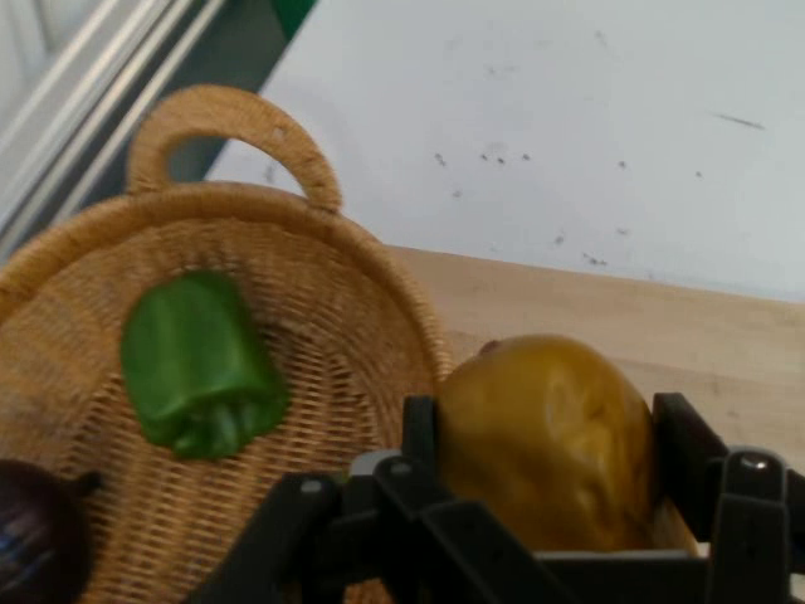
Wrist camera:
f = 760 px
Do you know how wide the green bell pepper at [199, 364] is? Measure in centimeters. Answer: Somewhere near 6.4 centimeters.
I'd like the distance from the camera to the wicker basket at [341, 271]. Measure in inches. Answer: The depth is 15.2 inches.
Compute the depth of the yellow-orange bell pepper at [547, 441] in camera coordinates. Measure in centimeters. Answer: Maybe 15.6 centimeters.
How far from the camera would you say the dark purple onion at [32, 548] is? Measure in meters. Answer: Close to 0.327 meters.
